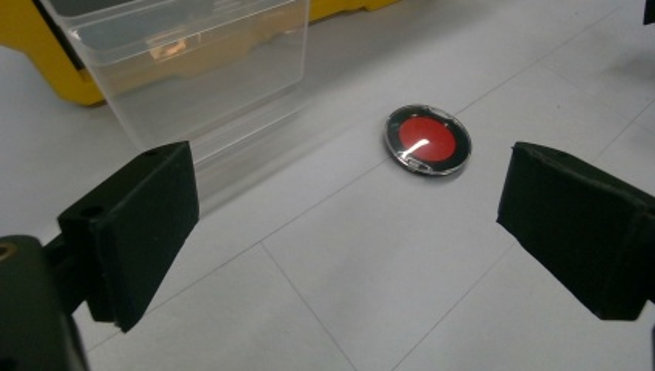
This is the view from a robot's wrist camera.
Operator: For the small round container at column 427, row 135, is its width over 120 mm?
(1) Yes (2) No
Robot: 2
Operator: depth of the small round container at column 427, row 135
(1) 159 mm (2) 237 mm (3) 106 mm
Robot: 2
